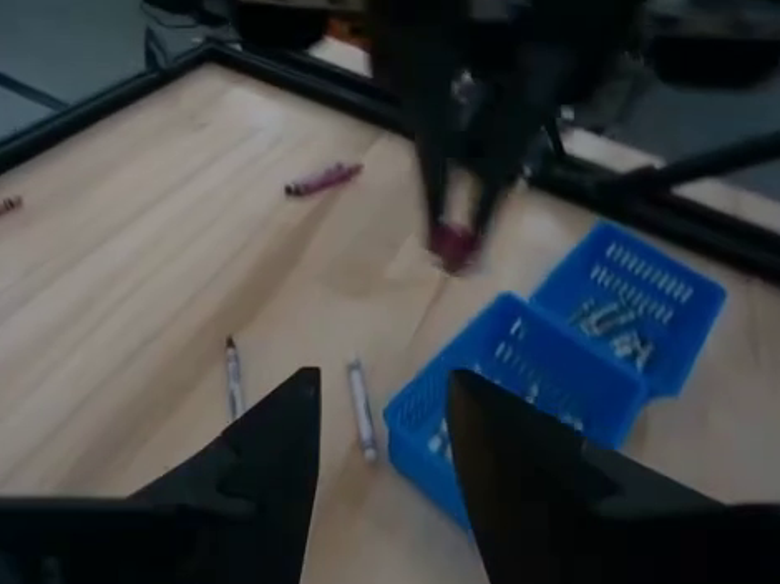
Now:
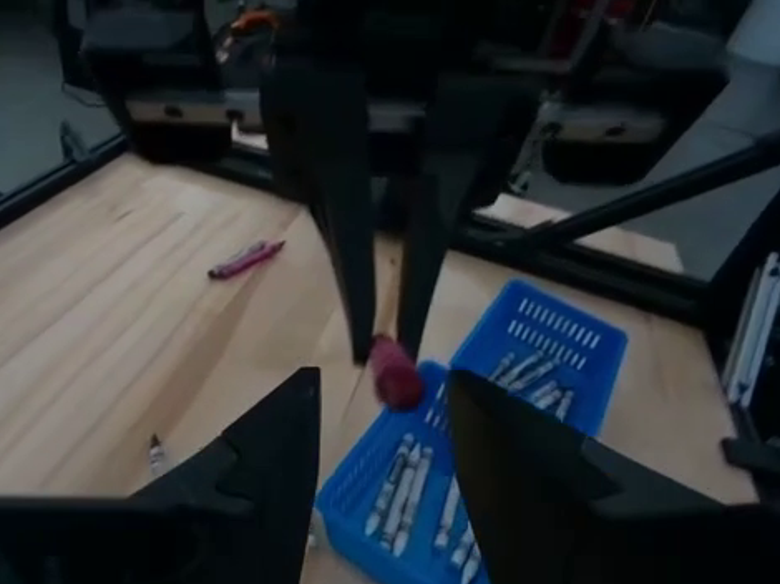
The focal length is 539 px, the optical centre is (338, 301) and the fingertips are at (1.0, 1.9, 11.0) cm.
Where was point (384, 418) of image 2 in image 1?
[456, 344]
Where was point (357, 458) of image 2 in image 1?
[428, 376]
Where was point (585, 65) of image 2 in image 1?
out of view
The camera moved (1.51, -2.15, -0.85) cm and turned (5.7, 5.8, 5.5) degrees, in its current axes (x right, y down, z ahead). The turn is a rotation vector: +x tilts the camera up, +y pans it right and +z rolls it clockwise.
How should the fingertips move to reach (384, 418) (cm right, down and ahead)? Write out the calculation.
Same point in image 1: (456, 344)
Lens distortion: small
Corrected for the turn = (456, 344) rotated by (-5.7, -5.8, -5.5) degrees = (407, 388)
Disparity in y = 388 - 418 = -30 px
Pixels from centre = 388 - 301 = 87 px
Depth = (focal length * move down - pixels from centre * move ahead) / disparity = (539 * (-2.15) - 87 * (-0.85)) / (-30) = (-1158.85 - (-73.95)) / (-30) = -1084.9 / (-30) = 36.2 cm
Right of the camera = (x - centre x) * depth / focal length = (384 - 338) * 36.2 / 539 = 3.1 cm
Down from the camera = (y - centre y) * depth / focal length = (418 - 301) * 36.2 / 539 = 7.9 cm
Offset = (right, down, depth) - fingertips = (3.1, 7.9, 36.2) - (1.0, 1.9, 11.0) = (2.1, 6.0, 25.2) cm
Between the fingers? no
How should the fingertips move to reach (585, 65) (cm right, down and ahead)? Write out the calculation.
Same point in image 1: out of view, so can't triangulate
Depth: about 16.0 cm
Right of the camera = (x - centre x) * depth / focal length = (585 - 338) * 16.0 / 539 = 7.3 cm
Down from the camera = (y - centre y) * depth / focal length = (65 - 301) * 16.0 / 539 = -7.0 cm
Offset = (right, down, depth) - fingertips = (7.3, -7.0, 16.0) - (1.0, 1.9, 11.0) = (6.3, -8.9, 5.0) cm
Between the fingers? no
